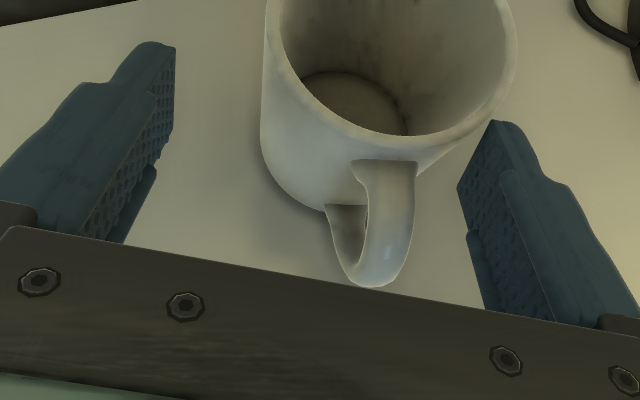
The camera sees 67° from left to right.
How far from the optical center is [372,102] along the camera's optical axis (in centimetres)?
24.0

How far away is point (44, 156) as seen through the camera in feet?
0.295

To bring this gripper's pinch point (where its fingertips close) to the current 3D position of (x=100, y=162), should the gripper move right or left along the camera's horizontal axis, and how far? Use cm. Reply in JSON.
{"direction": "left", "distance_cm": 4.5}

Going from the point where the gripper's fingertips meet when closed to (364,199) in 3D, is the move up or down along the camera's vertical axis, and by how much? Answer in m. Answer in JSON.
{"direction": "down", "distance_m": 0.024}

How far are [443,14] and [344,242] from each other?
0.309ft

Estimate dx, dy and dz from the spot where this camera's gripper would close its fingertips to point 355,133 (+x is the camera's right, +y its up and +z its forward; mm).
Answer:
(7, -5, -15)

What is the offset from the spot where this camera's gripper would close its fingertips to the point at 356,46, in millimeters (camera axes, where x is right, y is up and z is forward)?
(14, 46, 69)

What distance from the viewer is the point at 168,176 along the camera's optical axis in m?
0.221

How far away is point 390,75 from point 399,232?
0.110 m

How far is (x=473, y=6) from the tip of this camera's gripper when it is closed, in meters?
0.068

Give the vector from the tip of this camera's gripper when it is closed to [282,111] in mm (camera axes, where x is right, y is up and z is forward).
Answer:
(-15, 5, 4)

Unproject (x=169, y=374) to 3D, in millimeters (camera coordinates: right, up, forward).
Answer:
(-17, -19, 54)

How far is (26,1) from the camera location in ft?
0.785

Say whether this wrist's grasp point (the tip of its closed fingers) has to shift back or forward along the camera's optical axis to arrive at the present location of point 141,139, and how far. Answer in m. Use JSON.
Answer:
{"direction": "back", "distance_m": 0.031}

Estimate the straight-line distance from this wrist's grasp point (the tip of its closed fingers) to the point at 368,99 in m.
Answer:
0.094

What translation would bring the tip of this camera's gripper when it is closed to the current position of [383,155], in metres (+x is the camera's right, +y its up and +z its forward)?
(0.016, -0.011, -0.007)

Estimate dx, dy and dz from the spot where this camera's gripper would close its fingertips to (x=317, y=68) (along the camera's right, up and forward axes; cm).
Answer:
(-0.4, 4.0, 8.3)

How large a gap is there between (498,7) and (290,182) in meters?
0.102

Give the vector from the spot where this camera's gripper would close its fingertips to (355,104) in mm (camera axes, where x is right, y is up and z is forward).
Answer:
(15, 23, 86)

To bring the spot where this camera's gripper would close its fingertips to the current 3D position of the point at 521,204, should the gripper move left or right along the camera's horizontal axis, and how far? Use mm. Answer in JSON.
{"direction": "right", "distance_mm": 46}
